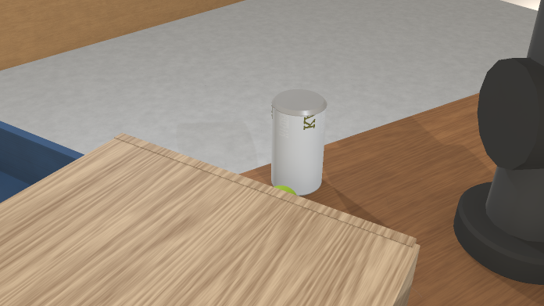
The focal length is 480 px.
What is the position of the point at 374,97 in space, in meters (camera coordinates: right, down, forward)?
(0.599, -0.323, 2.742)

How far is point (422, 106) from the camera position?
2646 mm

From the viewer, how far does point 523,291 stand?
18.71 inches

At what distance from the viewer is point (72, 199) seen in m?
0.323

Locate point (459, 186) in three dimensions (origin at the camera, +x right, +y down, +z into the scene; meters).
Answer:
(0.250, 0.045, 0.624)

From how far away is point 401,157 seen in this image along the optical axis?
0.683 m

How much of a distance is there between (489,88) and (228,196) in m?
0.303

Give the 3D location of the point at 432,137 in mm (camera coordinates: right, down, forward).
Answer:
(251, -24, 732)

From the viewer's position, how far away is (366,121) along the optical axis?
8.186 feet

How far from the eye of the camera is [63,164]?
420mm

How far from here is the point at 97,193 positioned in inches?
12.91

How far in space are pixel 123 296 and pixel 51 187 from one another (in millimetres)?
118

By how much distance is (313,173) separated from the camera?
1.939ft

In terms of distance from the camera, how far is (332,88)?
283.5 centimetres
